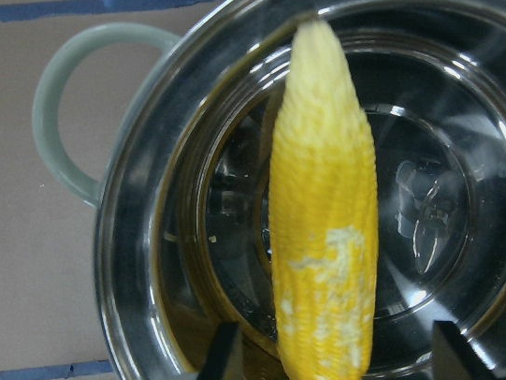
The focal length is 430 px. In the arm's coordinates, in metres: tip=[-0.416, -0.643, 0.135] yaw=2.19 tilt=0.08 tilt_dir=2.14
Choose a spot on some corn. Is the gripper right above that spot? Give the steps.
Corn: at (322, 168)
Spot straight below the gripper: (322, 305)
Gap right in the image: about -0.001 m
Gap up in the image: about 0.062 m
Image right, in the arm's axes = (cos(yaw), sin(yaw)) = (cos(2.19), sin(2.19)) = (-0.580, 0.814)
Image up, in the arm's axes = (-sin(yaw), cos(yaw)) = (-0.814, -0.580)
Move = gap right * image right + gap up * image up = -0.001 * (-0.580, 0.814) + 0.062 * (-0.814, -0.580) = (-0.050, -0.037) m
Goal = tip + move = (-0.416, -0.643) + (-0.050, -0.037) = (-0.466, -0.680) m
Distance to move = sqrt((-0.050)^2 + (-0.037)^2) = 0.062 m
Lined up (within 0.02 m)? 0.062 >= 0.02, so no
